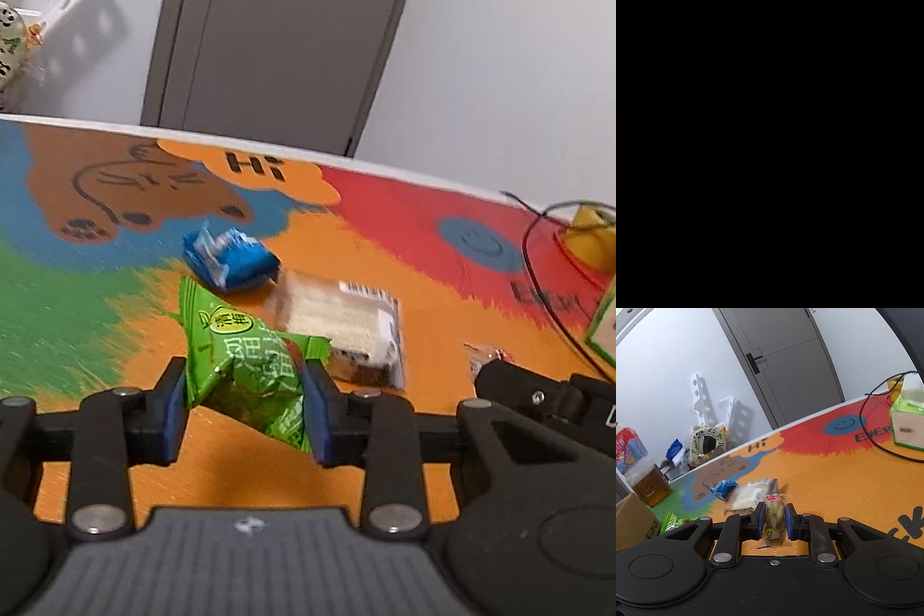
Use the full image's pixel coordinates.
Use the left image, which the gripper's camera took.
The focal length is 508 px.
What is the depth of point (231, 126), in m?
1.887
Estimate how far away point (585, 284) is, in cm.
41.8
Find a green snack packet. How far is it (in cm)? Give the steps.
Location: (246, 362)
Endpoints: (225, 415), (263, 321)
Size in pixels = sqrt((263 - 225)**2 + (415 - 321)**2) = 101 px
Physical size ~ 3.0 cm
Distance = focal length * physical size / size in pixels = 508 * 3.0 / 101 = 15.1 cm
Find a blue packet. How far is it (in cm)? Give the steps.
Location: (233, 260)
Endpoints: (184, 259), (279, 262)
Size in pixels = sqrt((279 - 184)**2 + (262 - 259)**2) = 95 px
Physical size ~ 5.4 cm
Distance = focal length * physical size / size in pixels = 508 * 5.4 / 95 = 28.9 cm
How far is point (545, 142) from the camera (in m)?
1.008
